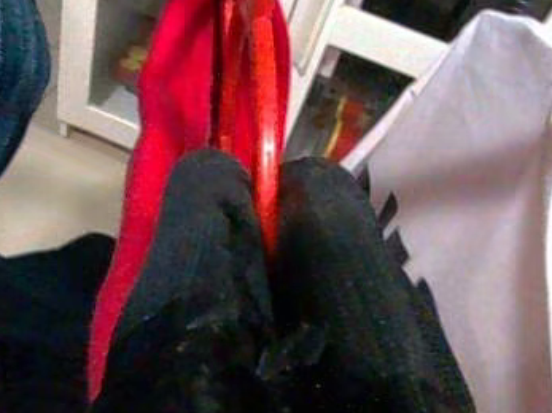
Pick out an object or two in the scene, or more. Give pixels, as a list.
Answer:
- white garment (497, 181)

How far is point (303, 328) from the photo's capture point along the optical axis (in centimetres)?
6.6

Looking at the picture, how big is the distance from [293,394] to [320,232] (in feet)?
0.059

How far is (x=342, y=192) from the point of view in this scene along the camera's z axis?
0.080m

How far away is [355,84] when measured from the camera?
1029mm

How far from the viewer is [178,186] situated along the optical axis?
0.255ft

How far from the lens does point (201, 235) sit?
6.8 centimetres

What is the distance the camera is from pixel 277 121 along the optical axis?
0.307ft

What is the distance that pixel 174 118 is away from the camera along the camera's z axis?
14.4cm

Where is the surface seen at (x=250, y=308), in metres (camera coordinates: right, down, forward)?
(-0.003, 0.010, 0.065)

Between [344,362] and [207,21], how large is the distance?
0.106 meters

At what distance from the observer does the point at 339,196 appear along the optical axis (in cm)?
7.9

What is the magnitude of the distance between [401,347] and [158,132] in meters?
0.091

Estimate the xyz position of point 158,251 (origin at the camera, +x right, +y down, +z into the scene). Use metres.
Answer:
(-0.013, 0.005, 0.068)

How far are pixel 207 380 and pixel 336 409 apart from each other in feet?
0.043
